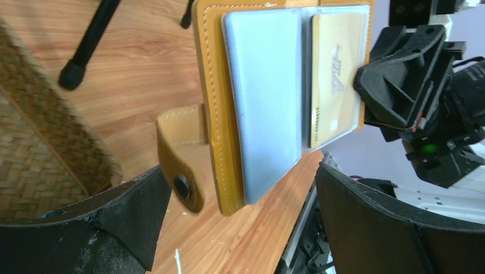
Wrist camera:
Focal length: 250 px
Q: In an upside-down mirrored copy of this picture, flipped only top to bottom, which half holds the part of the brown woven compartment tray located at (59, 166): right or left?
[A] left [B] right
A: [A] left
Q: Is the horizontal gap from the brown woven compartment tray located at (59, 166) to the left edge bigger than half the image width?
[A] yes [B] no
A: [B] no
